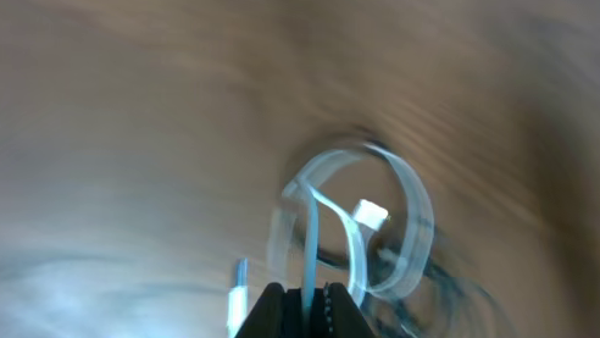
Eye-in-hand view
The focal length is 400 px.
**From where the camera stands, is the point at column 268, row 44 or the point at column 67, row 136 closer? Tell me briefly.**
The point at column 67, row 136 is the nearer one.

**Say the depth of the point at column 256, row 244. I need it in cm. Tell me briefly.**
Approximately 38.2 cm.

**From where this photo was taken, how far away is the point at column 381, row 105 (cm)? Tell me briefly.**
It's 42.5 cm away.

**How much is the distance from the point at column 67, row 136 to the point at column 29, row 219 (cm)? Tell me briefly.**
About 7.4 cm apart.

**Can you tell how far the point at column 29, row 219 is from the camera (cm)? Tell me briefly.**
The camera is 32.7 cm from the point at column 29, row 219.

**Roughly how much farther back than the point at column 28, row 216 is the point at column 415, row 115 (cm)? Tell me briefly.**
That's about 11.1 cm.

**Give me the direct distance from the point at column 256, row 244 to the point at column 268, row 44. I need it in cm. Tell me briefly.**
It's about 19.6 cm.

